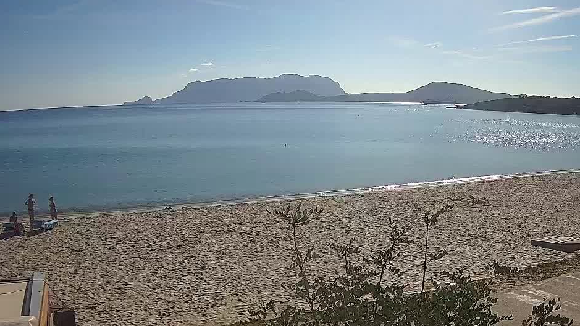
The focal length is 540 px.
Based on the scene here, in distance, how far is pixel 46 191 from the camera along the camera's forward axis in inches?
1426

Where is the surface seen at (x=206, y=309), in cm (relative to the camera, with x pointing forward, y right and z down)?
(1104, -169, 299)

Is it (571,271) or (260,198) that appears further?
(260,198)

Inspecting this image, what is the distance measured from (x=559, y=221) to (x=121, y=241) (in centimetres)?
1544

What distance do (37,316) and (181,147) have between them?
2581 inches

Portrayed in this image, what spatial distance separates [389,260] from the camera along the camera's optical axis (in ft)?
11.3

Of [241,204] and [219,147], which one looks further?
[219,147]

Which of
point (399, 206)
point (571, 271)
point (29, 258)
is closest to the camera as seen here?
point (571, 271)

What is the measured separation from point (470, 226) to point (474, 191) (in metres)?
9.27

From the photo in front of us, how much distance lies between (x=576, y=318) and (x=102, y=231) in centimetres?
1660

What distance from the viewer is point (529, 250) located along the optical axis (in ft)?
47.2

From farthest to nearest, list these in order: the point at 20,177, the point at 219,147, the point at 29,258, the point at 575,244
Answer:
the point at 219,147, the point at 20,177, the point at 29,258, the point at 575,244

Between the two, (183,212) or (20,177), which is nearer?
(183,212)

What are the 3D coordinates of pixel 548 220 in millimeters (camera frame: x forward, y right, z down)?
(19078, 9441, 2108)

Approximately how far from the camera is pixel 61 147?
234 feet

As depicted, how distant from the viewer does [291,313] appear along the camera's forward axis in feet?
9.62

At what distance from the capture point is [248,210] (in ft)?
78.0

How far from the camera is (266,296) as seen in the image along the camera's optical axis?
38.1 ft

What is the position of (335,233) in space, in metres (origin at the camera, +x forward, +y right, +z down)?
(18.27, 1.54, 2.39)

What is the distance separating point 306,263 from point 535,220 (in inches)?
403

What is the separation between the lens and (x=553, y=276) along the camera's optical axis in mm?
10674

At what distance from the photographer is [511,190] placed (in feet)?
89.4

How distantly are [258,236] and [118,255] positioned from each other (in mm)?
4366
